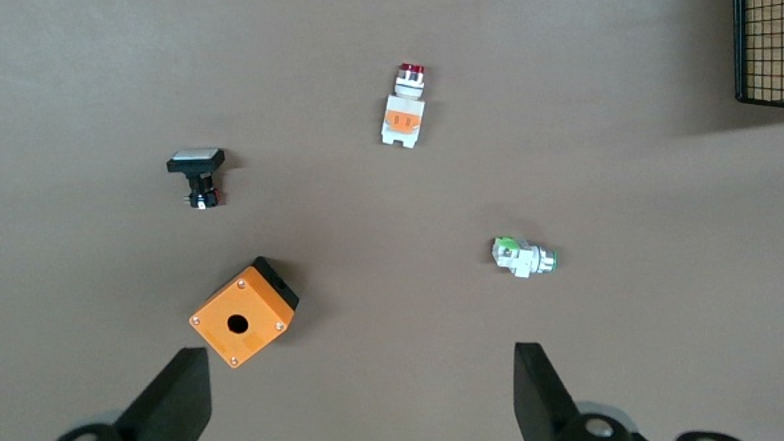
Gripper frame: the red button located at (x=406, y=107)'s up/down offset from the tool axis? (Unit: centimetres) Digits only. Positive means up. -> +8.5
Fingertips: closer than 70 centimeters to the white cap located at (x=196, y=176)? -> Yes
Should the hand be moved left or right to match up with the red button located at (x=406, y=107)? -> right
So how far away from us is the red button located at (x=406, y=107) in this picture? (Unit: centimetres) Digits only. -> 51.6
